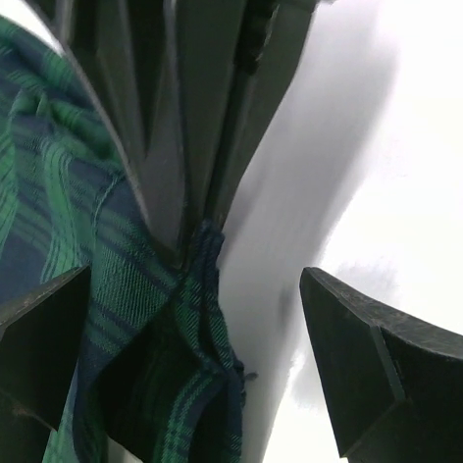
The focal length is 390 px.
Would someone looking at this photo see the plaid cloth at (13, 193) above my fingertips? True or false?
true

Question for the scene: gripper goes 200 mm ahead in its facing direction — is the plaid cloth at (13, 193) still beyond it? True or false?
false

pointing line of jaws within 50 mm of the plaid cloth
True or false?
false

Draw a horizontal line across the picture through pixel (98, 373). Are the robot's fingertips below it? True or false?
false

